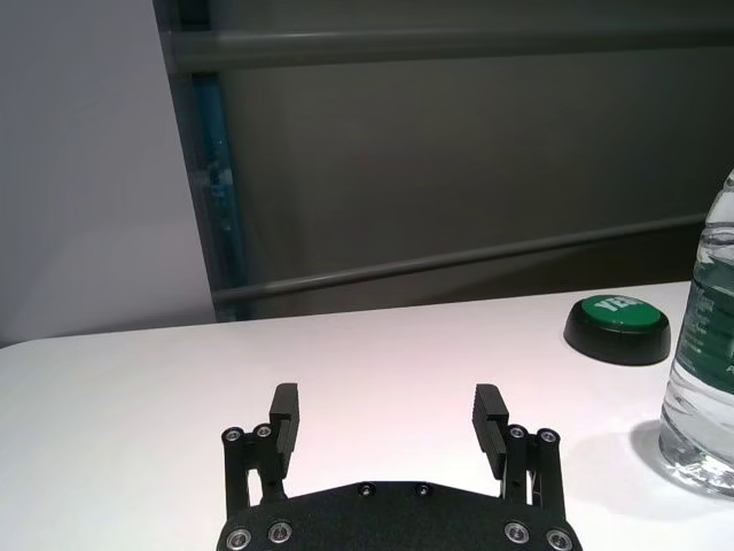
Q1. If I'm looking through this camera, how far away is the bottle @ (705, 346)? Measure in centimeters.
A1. 24.2

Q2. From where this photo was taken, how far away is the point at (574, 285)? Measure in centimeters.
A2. 112.5

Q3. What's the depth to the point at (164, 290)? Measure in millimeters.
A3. 510

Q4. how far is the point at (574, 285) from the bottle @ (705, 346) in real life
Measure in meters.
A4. 0.948

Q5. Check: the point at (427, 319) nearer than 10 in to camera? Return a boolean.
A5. false

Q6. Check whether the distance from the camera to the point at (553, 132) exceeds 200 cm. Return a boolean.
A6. false

